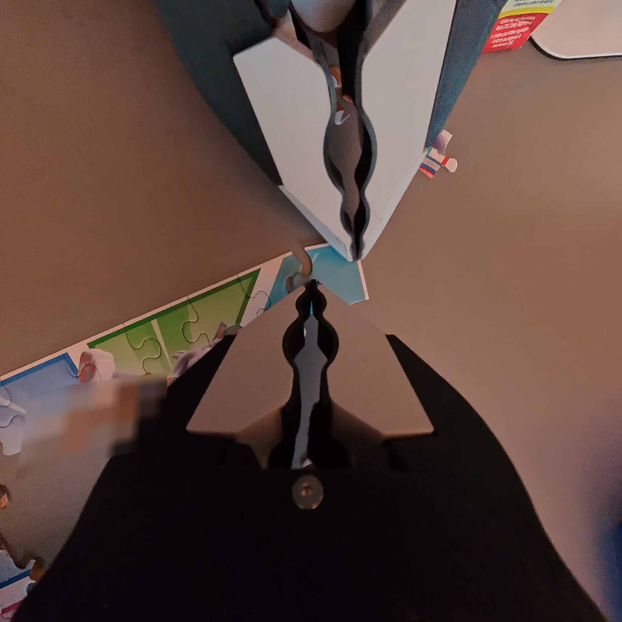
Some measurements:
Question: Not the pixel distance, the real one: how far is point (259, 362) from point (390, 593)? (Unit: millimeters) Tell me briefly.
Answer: Just about 59 millimeters.

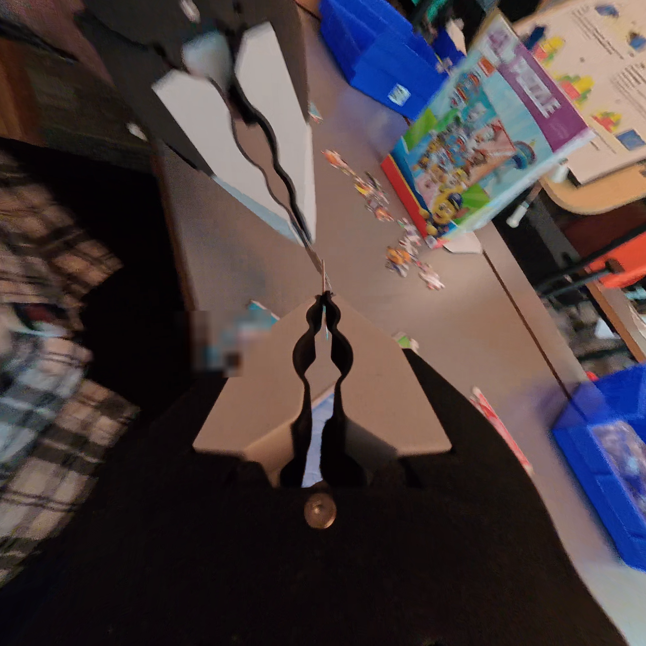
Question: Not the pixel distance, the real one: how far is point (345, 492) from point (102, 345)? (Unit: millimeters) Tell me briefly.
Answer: Just about 291 millimeters.

